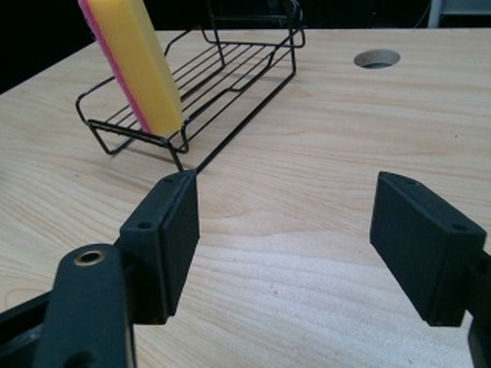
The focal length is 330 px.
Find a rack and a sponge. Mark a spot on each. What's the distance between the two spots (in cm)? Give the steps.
Rack: pixel (224, 69), depth: about 43.3 cm
Sponge: pixel (117, 19), depth: about 21.1 cm
Difference in the image plane: about 6.3 cm
Depth difference = 43.3 - 21.1 = 22.2 cm
Straight-line distance = sqrt(difference in the image plane^2 + depth difference^2) = sqrt(6.3^2 + 22.2^2) = 23.1 cm
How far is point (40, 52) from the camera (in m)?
0.79
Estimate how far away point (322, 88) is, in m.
0.35
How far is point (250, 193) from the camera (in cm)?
25.5
